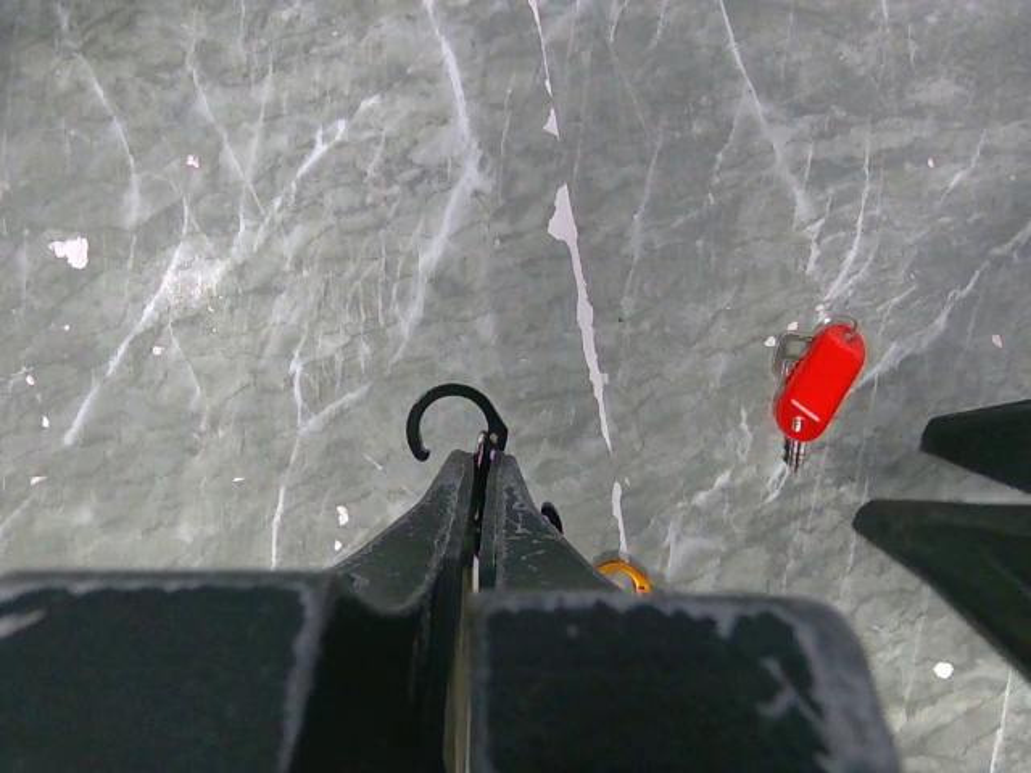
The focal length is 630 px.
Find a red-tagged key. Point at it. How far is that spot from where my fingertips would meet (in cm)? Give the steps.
Where the fingertips would meet: at (519, 470), depth: about 14.9 cm
Red-tagged key: at (817, 382), depth: about 23.7 cm
Forward = object depth - fingertip depth = 23.7 - 14.9 = 8.8 cm
Right of the fingertips: about 11.3 cm
Down from the fingertips: about -2.2 cm
Total distance = sqrt(forward^2 + right^2 + down^2) = sqrt(8.8^2 + 11.3^2 + (-2.2)^2) = 14.5 cm
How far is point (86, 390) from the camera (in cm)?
22.5
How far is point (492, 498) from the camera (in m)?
0.109
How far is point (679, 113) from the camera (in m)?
0.241
